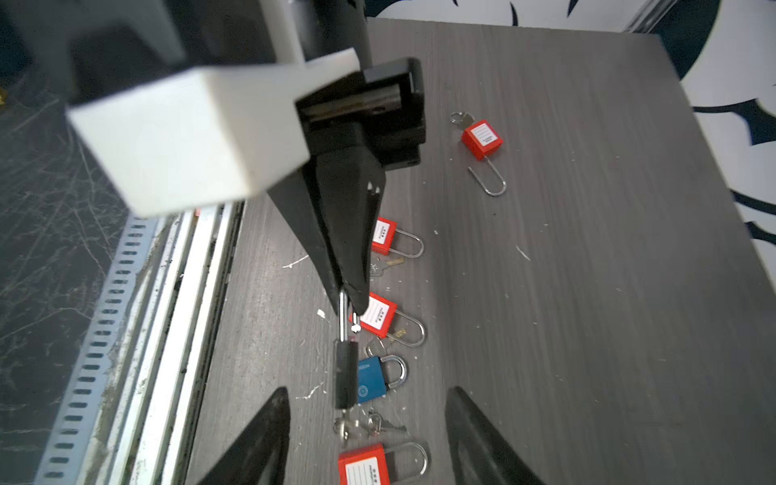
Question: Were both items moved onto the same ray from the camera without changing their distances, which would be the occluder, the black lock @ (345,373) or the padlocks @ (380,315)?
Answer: the black lock

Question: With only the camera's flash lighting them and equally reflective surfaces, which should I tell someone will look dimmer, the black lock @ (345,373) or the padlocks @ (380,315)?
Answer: the padlocks

